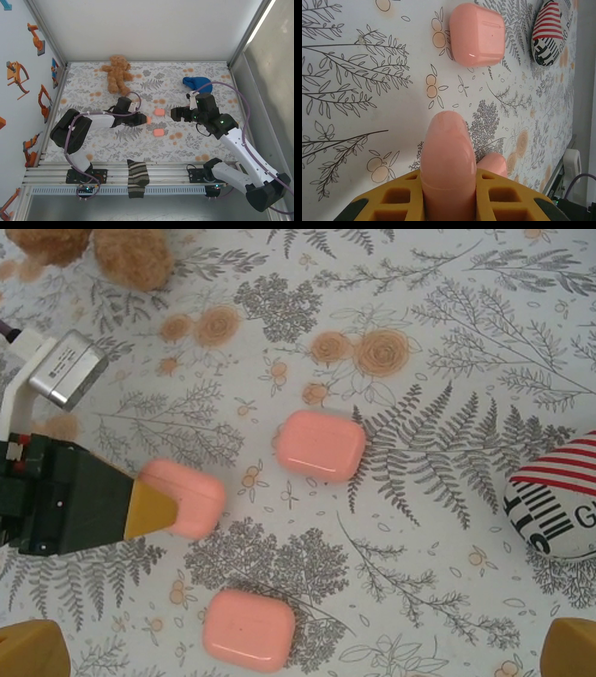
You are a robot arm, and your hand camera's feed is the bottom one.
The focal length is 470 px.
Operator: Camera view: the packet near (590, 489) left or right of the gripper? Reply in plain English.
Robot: The lateral correction needed for the packet near (590, 489) is to the right.
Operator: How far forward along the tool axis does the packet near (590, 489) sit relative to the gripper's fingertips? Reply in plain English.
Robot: In the pointing direction, the distance still to close between the jaws and the packet near (590, 489) is 0.149 metres.
